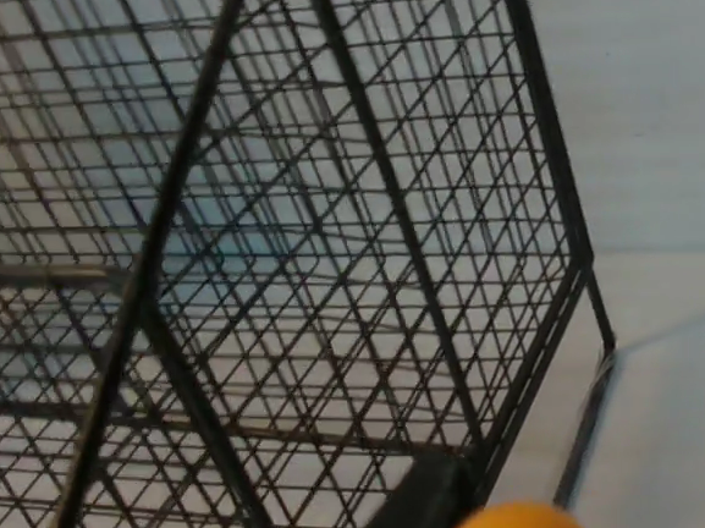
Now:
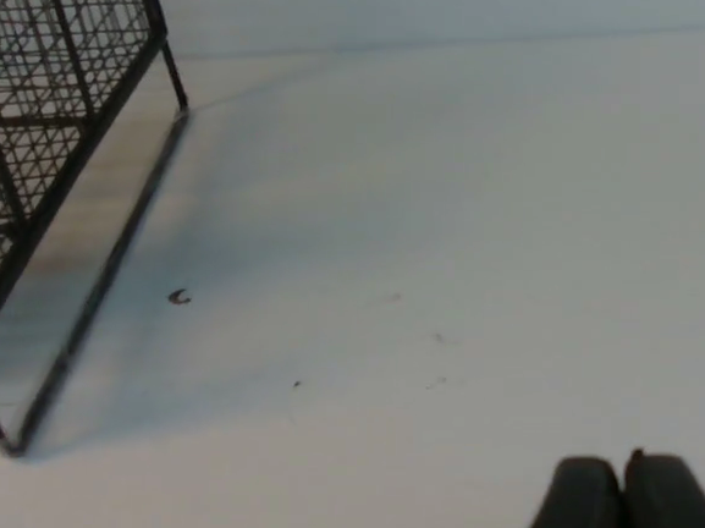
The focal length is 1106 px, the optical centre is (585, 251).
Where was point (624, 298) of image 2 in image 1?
out of view
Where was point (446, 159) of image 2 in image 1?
out of view
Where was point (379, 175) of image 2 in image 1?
out of view
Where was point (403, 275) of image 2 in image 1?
out of view
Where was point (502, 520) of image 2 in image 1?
out of view
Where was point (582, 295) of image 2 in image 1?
out of view
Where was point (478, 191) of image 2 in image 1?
out of view
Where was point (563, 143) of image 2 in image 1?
out of view
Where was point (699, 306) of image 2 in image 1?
out of view
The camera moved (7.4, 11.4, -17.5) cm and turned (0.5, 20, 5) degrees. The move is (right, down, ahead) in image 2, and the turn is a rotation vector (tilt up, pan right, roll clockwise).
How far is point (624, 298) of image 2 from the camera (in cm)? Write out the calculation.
Match in image 1: out of view, so can't triangulate
Depth: about 40.9 cm
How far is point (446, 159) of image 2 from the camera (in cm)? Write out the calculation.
Match in image 1: out of view, so can't triangulate
Depth: about 50.3 cm
